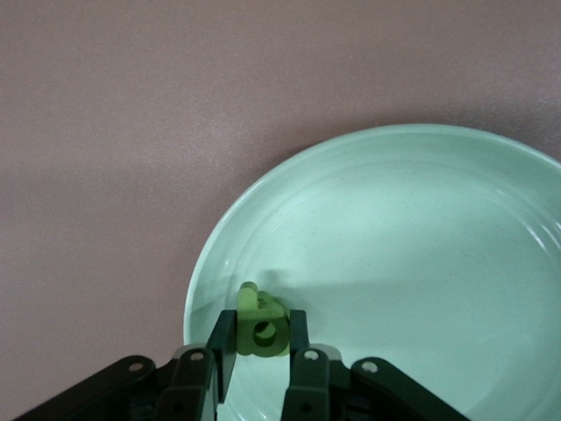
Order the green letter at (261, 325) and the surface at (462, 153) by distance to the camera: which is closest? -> The surface at (462, 153)
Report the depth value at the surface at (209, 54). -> 6.3 inches
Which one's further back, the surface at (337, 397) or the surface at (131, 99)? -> The surface at (131, 99)
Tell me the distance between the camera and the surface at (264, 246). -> 6.6 inches
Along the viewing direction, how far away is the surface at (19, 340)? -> 8.1 inches
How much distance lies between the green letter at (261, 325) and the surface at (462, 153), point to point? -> 4.7 inches
